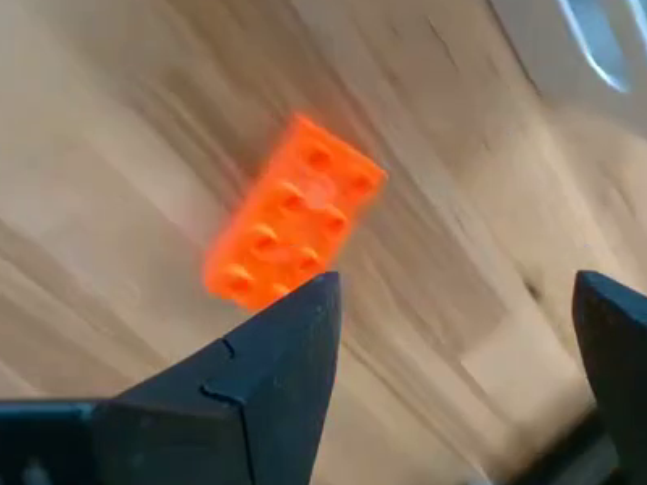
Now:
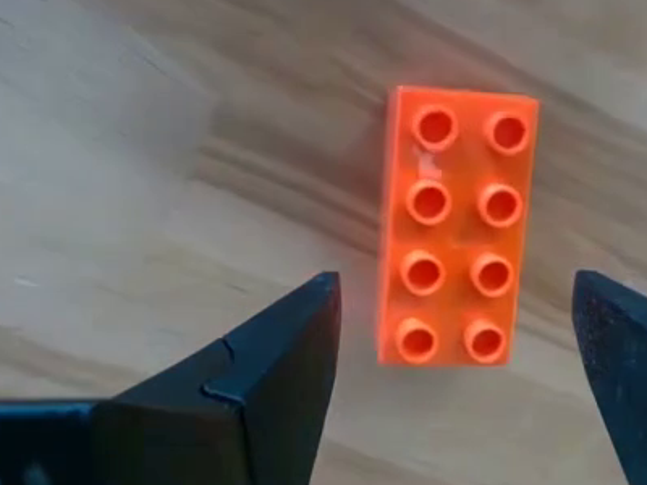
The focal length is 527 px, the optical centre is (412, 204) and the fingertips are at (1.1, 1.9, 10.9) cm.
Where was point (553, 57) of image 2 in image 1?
[410, 147]
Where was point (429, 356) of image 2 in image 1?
[242, 296]
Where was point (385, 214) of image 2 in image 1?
[255, 191]
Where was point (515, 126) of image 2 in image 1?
[366, 183]
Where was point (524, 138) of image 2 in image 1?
[368, 192]
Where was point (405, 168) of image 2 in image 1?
[286, 174]
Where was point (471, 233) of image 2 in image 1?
[307, 232]
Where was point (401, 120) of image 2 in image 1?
[296, 142]
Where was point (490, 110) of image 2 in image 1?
[356, 166]
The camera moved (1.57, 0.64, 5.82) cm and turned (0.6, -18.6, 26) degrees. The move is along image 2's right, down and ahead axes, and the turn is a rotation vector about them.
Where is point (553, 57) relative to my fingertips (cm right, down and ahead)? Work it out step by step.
Same point in image 1: (410, 147)
Lens distortion: small
With the camera's turn undone = (410, 147) rotated by (-0.6, 18.6, -26) degrees = (555, 117)
Shift in y = 117 - 57 = 60 px
Pixels from centre = 117 - 204 = -87 px
Depth = (focal length · move down - pixels from centre · move ahead) / shift = (527 · 0.64 - (-87) · 5.82) / 60 = (337.28 - (-506.34)) / 60 = 843.62 / 60 = 14.1 cm
Right of the camera = (x - centre x) · depth / focal length = (553 - 412) · 14.1 / 527 = 3.8 cm
Down from the camera = (y - centre y) · depth / focal length = (57 - 204) · 14.1 / 527 = -3.9 cm
From the fingertips = (right, down, depth) - fingertips = (3.8, -3.9, 14.1) - (1.1, 1.9, 10.9) = (2.7, -5.8, 3.2) cm
Is that point where the fingertips would close? no
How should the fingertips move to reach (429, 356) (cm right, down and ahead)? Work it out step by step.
Same point in image 1: (242, 296)
Lens distortion: small
With the camera's turn undone = (242, 296) rotated by (-0.6, 18.6, -26) degrees = (469, 324)
Shift in x = 469 - 429 = 40 px
Pixels from centre = 469 - 412 = 57 px
Depth = (focal length · move right - pixels from centre · move ahead) / shift = (527 · 1.57 - 57 · 5.82) / 40 = (827.39 - 331.74) / 40 = 495.65 / 40 = 12.4 cm
Right of the camera = (x - centre x) · depth / focal length = (429 - 412) · 12.4 / 527 = 0.4 cm
Down from the camera = (y - centre y) · depth / focal length = (356 - 204) · 12.4 / 527 = 3.6 cm
From the fingertips = (right, down, depth) - fingertips = (0.4, 3.6, 12.4) - (1.1, 1.9, 10.9) = (-0.7, 1.7, 1.5) cm
Is that point where the fingertips would close? no
